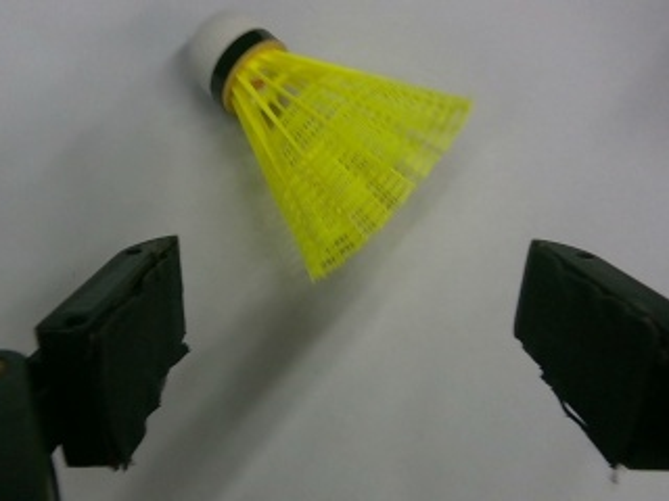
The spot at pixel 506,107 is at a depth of 0.174 meters.
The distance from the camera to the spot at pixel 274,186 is 0.131 meters.
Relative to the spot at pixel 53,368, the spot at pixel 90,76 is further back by 0.076 meters.
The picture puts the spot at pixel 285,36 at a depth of 0.155 meters.
